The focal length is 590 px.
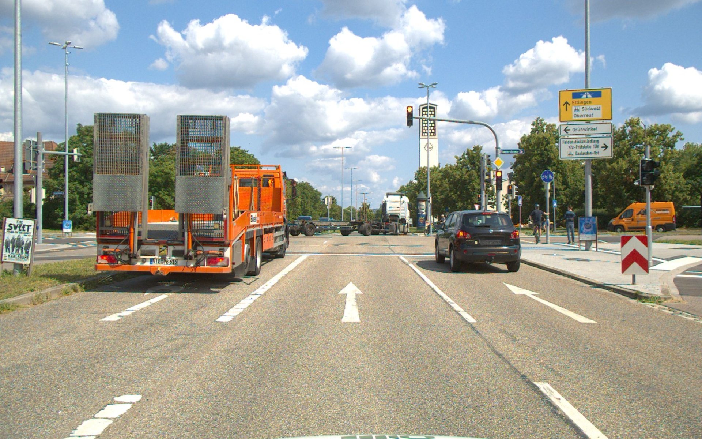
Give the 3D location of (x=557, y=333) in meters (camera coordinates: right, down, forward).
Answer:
(2.59, 1.45, 7.62)

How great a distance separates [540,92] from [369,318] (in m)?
16.9

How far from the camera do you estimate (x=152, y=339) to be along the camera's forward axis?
7139 mm

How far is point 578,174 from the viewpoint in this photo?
72.7 meters

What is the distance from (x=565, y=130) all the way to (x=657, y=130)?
3645cm

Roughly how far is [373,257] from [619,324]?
12676 mm

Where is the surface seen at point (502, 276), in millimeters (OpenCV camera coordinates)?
(3546, 1404, 14397)

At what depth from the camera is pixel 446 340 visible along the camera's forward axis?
282 inches

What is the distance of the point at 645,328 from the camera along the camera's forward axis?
8.01 metres

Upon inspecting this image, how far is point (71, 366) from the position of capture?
590 centimetres

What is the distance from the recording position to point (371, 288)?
475 inches

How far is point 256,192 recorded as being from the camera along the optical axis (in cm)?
1943

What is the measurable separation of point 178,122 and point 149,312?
3492 mm

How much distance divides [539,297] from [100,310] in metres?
7.54

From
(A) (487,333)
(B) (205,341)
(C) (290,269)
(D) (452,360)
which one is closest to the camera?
(D) (452,360)

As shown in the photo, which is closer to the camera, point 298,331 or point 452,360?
point 452,360

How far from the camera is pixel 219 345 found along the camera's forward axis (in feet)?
22.6

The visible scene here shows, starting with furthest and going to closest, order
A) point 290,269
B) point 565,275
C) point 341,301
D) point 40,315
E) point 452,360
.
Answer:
point 290,269
point 565,275
point 341,301
point 40,315
point 452,360

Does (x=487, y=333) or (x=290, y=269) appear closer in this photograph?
(x=487, y=333)

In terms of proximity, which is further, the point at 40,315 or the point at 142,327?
the point at 40,315

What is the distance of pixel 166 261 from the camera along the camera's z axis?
36.8 ft

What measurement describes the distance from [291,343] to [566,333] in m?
3.53

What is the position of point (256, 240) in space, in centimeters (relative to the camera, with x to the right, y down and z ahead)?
(-238, 54, 1397)
